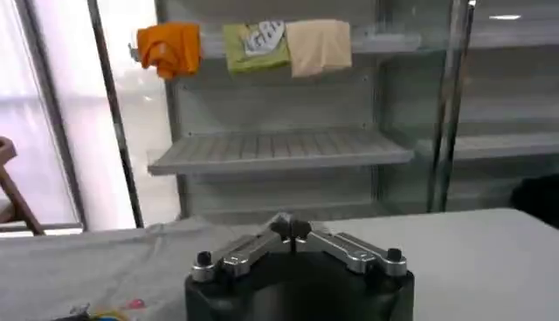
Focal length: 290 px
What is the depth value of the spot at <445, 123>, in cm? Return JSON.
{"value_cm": 86.3}
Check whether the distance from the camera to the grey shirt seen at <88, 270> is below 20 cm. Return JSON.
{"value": false}
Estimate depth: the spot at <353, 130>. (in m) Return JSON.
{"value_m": 1.280}
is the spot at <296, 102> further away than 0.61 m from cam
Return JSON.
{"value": true}
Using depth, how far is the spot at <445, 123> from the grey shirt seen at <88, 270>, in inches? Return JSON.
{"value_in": 36.4}
